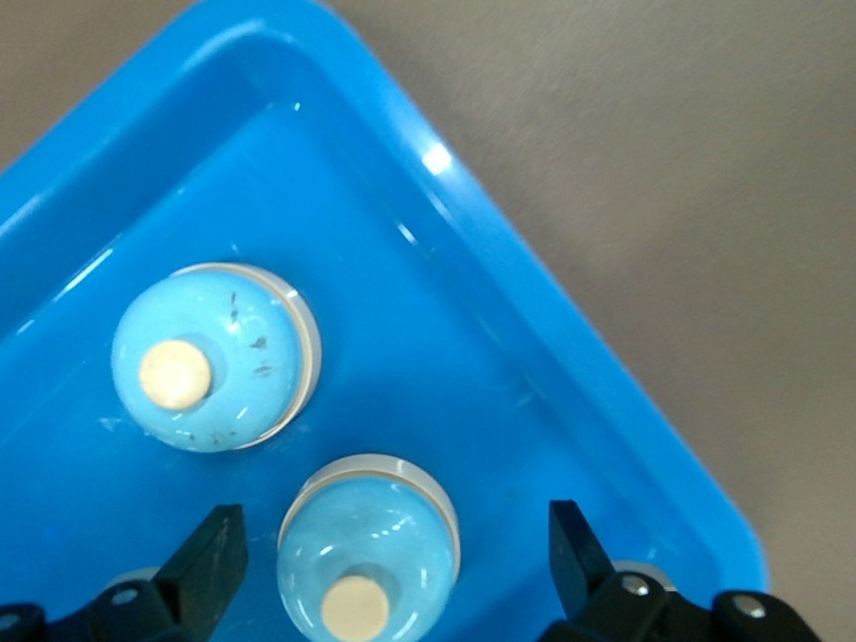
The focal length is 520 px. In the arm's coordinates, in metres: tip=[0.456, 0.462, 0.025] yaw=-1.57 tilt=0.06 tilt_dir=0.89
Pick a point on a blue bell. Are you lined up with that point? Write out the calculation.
Blue bell: at (368, 557)
Going straight down, the gripper lands at: (396, 511)
Offset right in the image ≈ -0.008 m
Offset up in the image ≈ -0.011 m
Image right, in the arm's axes = (cos(yaw), sin(yaw)) = (cos(-1.57), sin(-1.57)) = (0.001, -1.000)
Image up, in the arm's axes = (-sin(yaw), cos(yaw)) = (1.000, 0.001)
Move = offset right × image right + offset up × image up = -0.008 × (0.001, -1.000) + (-0.011) × (1.000, 0.001) = (-0.011, 0.008) m
Goal = tip + move = (0.456, 0.462) + (-0.011, 0.008) = (0.445, 0.470) m
Length of the move = √((-0.011)² + 0.008²) = 0.014 m
Lined up (within 0.02 m)? 0.014 < 0.02, so yes
